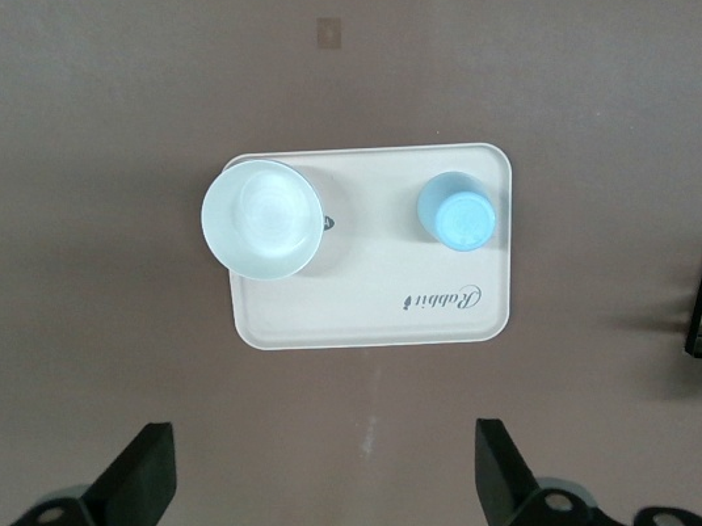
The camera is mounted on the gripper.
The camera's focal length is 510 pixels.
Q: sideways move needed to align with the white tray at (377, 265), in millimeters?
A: 29 mm to the right.
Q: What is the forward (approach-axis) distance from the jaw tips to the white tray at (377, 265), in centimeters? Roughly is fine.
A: Approx. 40 cm.
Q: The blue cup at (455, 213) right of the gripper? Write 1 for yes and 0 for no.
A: 1
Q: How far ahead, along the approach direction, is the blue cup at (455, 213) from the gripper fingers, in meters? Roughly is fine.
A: Approx. 0.29 m.
